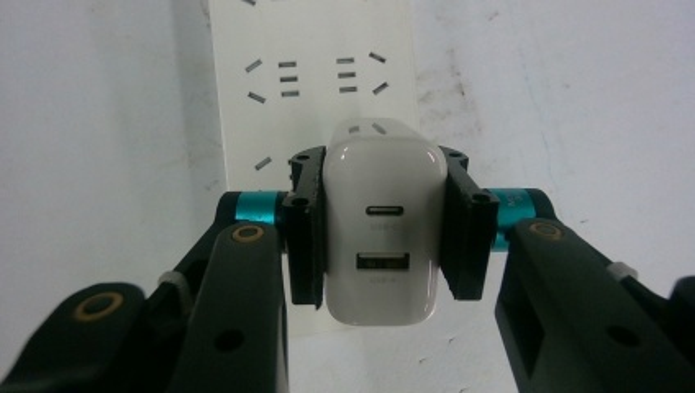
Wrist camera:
Comparing the strip at (312,74) and the white USB charger at (377,228), the more distant object is the strip.
Between the spot at (549,66) and the spot at (300,233), the nearer to the camera turns out to be the spot at (300,233).
The nearer to the camera, of the spot at (317,375) and the spot at (371,38), is the spot at (371,38).
The range from the camera to the spot at (402,364) is 18.9 cm.
